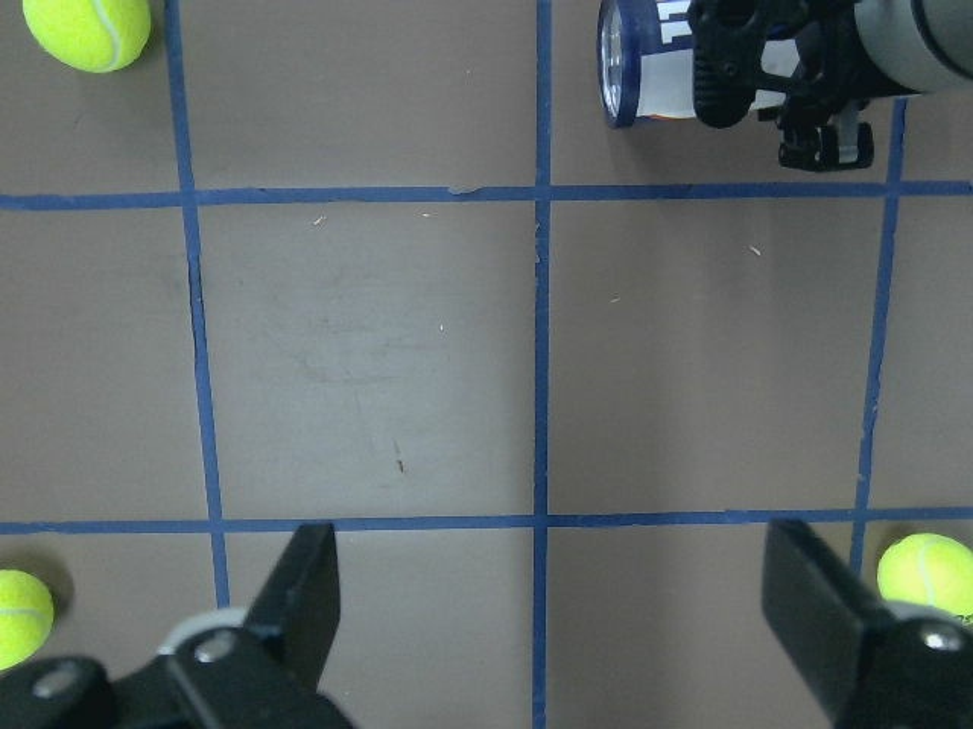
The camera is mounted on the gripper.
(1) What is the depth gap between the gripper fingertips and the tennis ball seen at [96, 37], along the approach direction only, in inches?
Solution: 11.3 inches
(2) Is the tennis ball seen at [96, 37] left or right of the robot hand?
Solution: Left
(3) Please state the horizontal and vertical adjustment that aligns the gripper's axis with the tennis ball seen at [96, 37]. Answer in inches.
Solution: Left 9.9 inches, then up 6.7 inches
